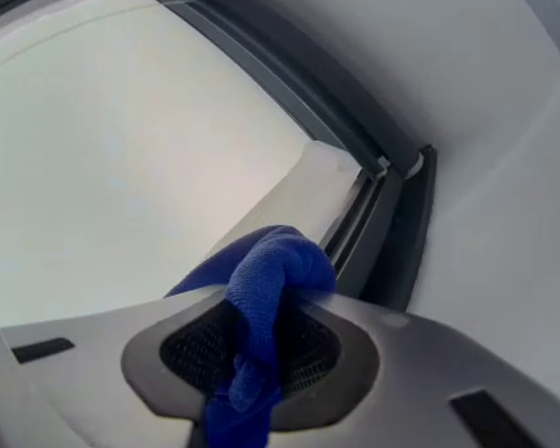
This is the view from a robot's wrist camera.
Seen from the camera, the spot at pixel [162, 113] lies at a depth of 19.2cm.
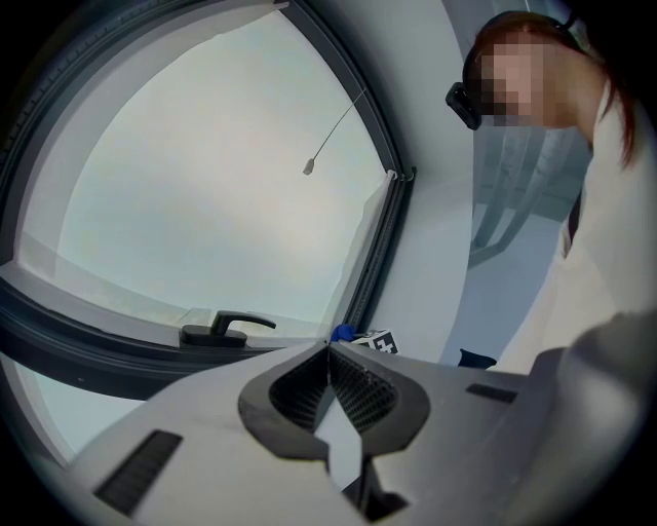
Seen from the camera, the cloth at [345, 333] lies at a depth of 45.7cm.
